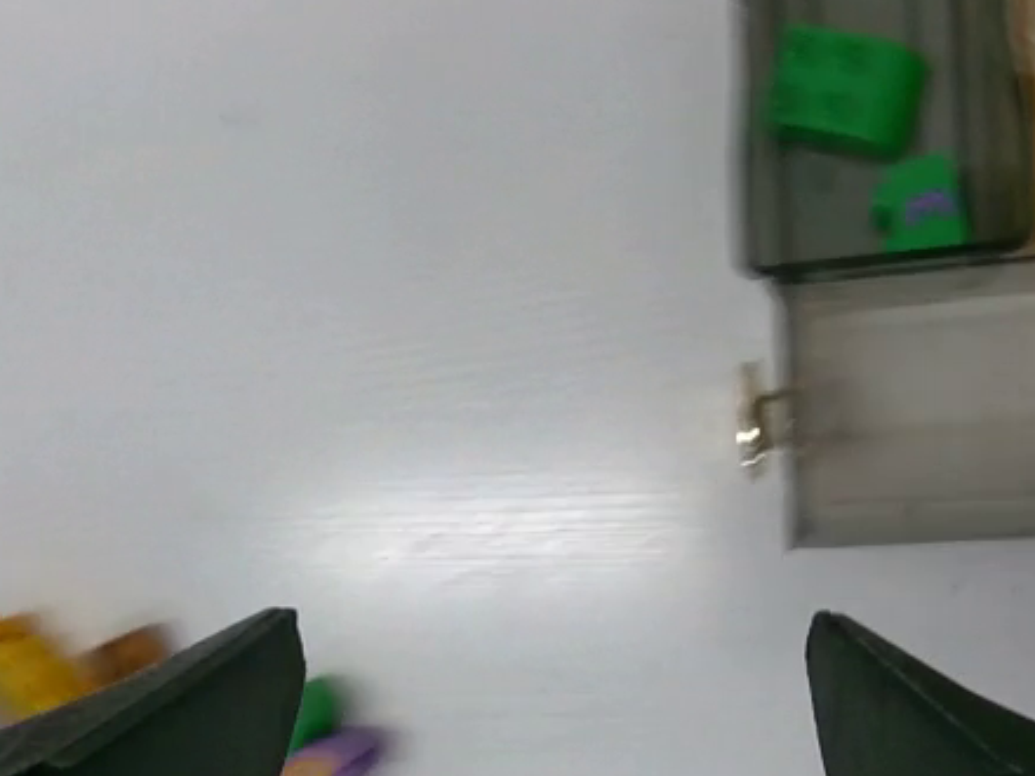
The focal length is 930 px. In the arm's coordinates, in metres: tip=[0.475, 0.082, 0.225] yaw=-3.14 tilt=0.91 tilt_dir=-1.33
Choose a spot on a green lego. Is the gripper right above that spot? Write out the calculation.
Green lego: at (845, 88)
Where the gripper would land: (737, 569)
Offset right in the image ≈ 0.040 m
Offset up in the image ≈ 0.161 m
Image right, in the arm's axes = (cos(yaw), sin(yaw)) = (cos(-3.14), sin(-3.14)) = (-1.000, -0.002)
Image up, in the arm's axes = (-sin(yaw), cos(yaw)) = (0.002, -1.000)
Move = offset right × image right + offset up × image up = 0.040 × (-1.000, -0.002) + 0.161 × (0.002, -1.000) = (-0.040, -0.161) m
New position = tip + move = (0.475, 0.082) + (-0.040, -0.161) = (0.435, -0.079) m
Length of the move = √((-0.040)² + (-0.161)²) = 0.166 m
Lined up (within 0.02 m)? 0.166 ≥ 0.02, so no
